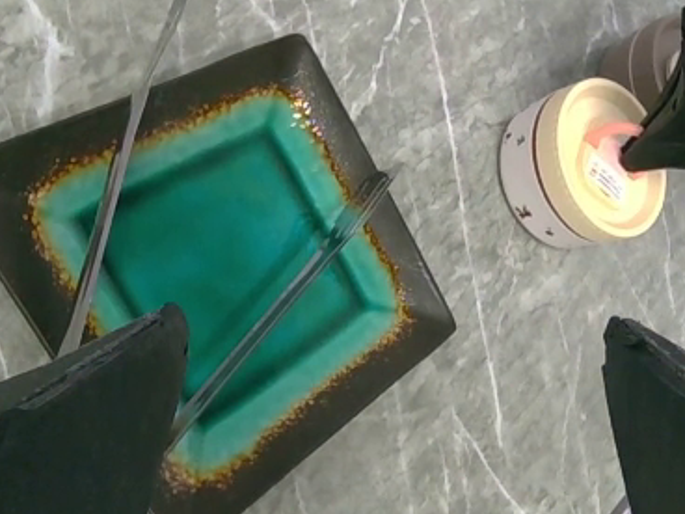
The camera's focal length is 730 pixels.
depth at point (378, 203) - 44.1 cm
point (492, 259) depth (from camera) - 50.8 cm
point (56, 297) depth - 34.6 cm
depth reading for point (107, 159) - 36.8 cm
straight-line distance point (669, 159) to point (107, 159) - 34.8 cm
